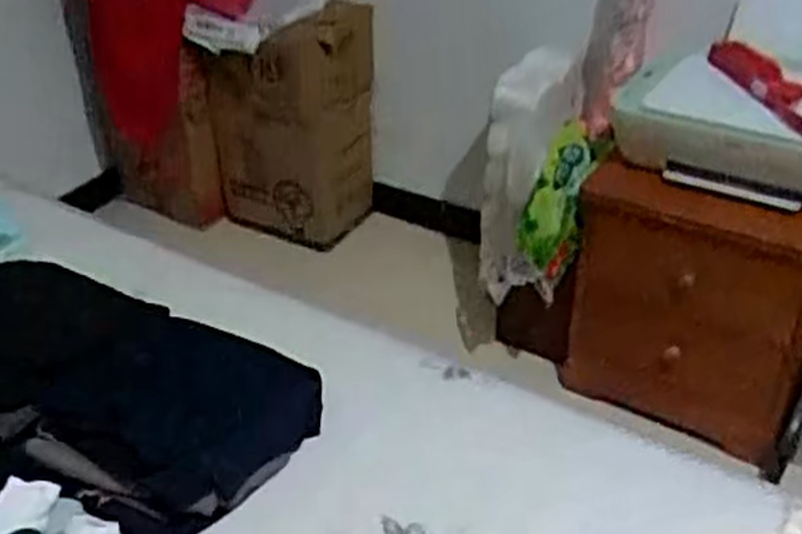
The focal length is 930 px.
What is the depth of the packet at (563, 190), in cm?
170.6
